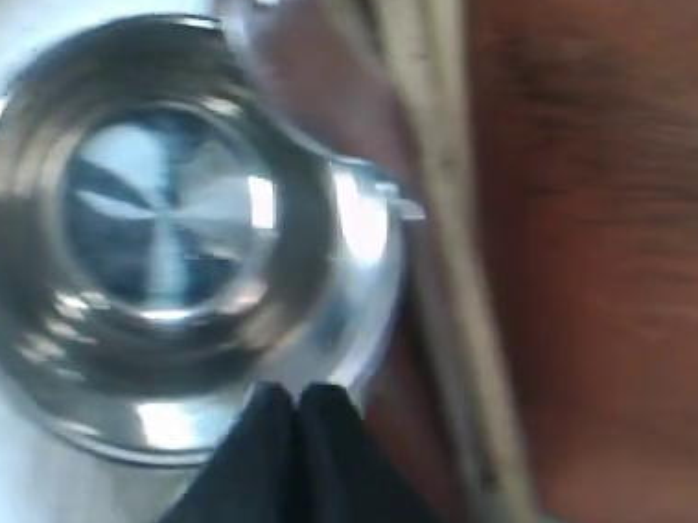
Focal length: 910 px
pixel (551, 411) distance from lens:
18.6 cm.
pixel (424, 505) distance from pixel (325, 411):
2.1 cm.
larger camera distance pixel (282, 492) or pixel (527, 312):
Pixel (527, 312).
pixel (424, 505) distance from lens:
8.9 cm.
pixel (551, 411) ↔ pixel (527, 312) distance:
2.2 cm.
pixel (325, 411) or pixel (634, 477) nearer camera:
Pixel (325, 411).
